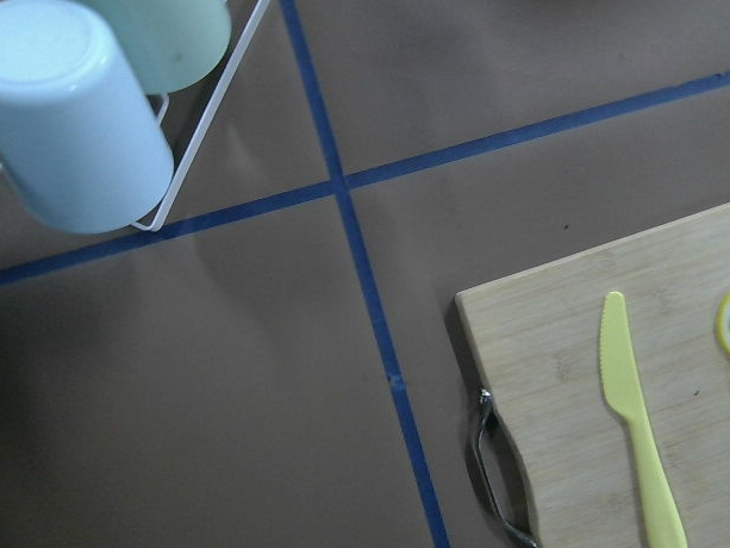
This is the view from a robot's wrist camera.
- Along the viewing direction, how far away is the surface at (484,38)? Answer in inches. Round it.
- approx. 15 inches
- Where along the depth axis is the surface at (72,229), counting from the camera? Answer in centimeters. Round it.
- approx. 26 centimeters
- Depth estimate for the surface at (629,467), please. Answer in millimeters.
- approx. 351 millimeters
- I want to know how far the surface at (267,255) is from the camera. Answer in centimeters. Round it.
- approx. 36 centimeters
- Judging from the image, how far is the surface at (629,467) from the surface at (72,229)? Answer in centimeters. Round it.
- approx. 35 centimeters
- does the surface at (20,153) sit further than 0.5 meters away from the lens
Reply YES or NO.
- NO
